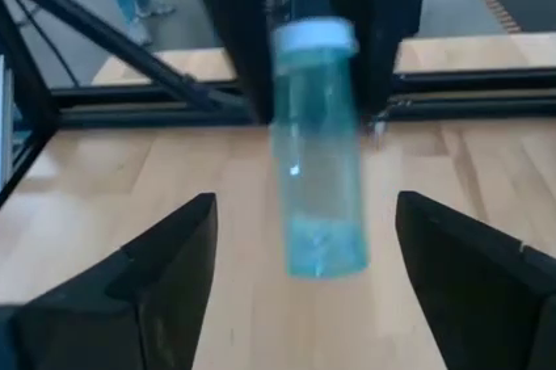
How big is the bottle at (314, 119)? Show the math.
True size ≈ 6.0 cm
Edges: (309, 19), (324, 277)
Apparent size = √((324 - 309)² + (277 - 19)²) = 258 px
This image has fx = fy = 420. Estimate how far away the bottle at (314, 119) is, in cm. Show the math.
Depth = focal length · true size / apparent size = 420 · 6.0 / 258 = 9.8 cm
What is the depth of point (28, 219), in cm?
42.5
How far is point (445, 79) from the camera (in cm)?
50.7
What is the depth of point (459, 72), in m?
0.514
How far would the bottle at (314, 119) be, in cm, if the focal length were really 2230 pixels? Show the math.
Depth = focal length · true size / apparent size = 2230 · 6.0 / 258 = 51.9 cm
